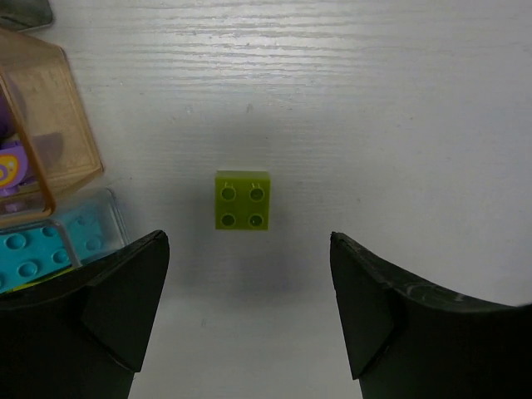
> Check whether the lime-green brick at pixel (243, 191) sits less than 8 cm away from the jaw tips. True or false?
true
